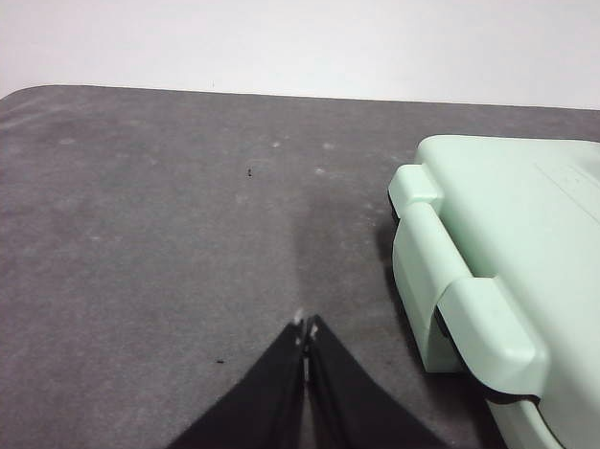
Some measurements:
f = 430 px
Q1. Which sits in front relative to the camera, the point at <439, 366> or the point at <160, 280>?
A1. The point at <439, 366>.

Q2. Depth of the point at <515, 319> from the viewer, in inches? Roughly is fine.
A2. Around 7 inches.

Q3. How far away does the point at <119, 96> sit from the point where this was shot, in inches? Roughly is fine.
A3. 25 inches.

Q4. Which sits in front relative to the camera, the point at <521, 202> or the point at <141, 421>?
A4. Pretty sure it's the point at <141, 421>.

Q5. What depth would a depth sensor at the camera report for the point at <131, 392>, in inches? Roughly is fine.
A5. Depth: 9 inches.

